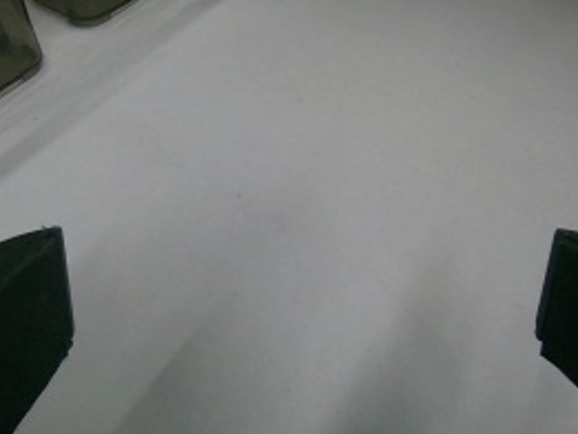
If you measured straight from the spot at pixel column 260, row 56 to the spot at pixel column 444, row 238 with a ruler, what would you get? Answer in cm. That's roughly 10.6cm.
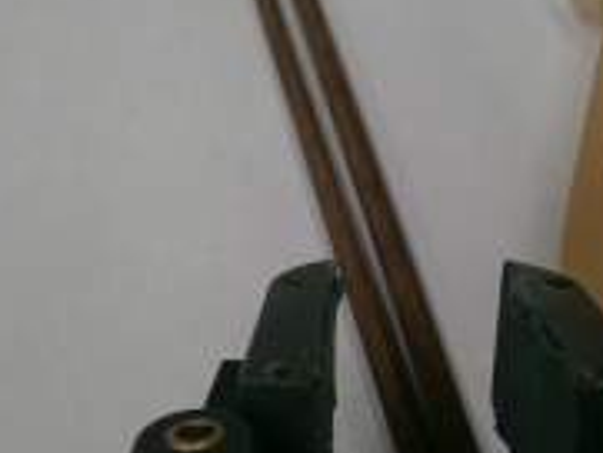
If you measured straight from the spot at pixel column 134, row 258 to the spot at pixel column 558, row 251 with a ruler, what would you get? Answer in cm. That's roughly 8.3cm.
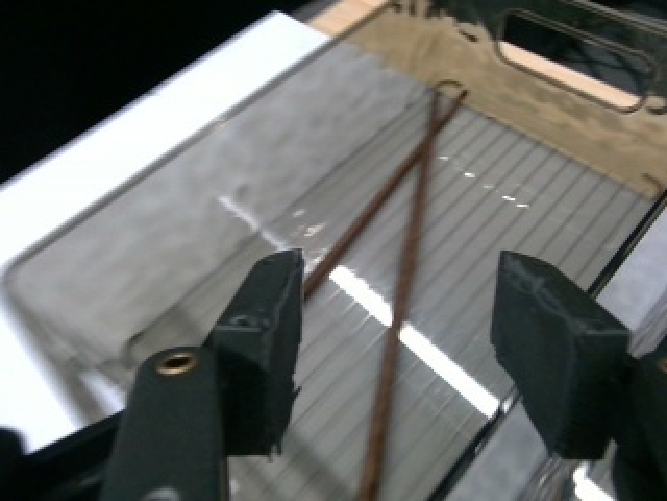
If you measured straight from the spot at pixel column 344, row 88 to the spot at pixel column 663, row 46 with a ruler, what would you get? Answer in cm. That's roughly 14.6cm.
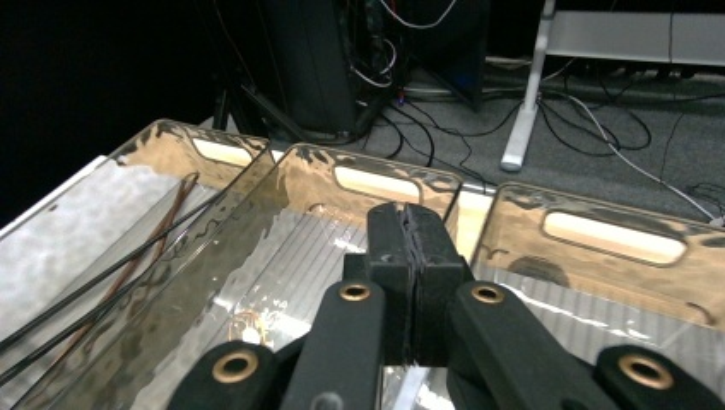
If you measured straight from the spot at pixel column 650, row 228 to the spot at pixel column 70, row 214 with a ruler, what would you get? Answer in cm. That's roughly 46.4cm.
